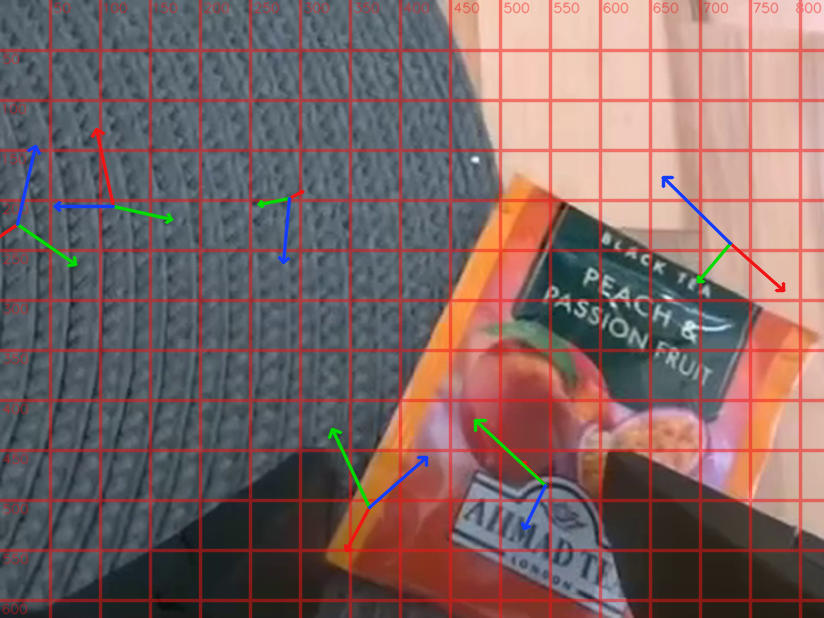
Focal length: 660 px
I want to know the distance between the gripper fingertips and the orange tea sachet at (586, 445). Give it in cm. about 2.1 centimeters
